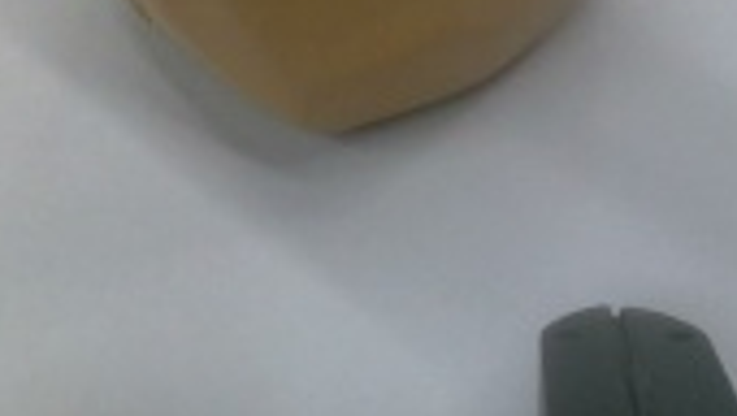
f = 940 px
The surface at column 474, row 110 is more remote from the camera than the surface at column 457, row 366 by 2 centimetres.
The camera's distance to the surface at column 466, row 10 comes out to 12 centimetres.
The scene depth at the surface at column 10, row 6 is 17 centimetres.
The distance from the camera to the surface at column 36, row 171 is 15 centimetres.
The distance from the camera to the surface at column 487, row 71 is 14 centimetres.
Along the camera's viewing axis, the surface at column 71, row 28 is 17 centimetres out.
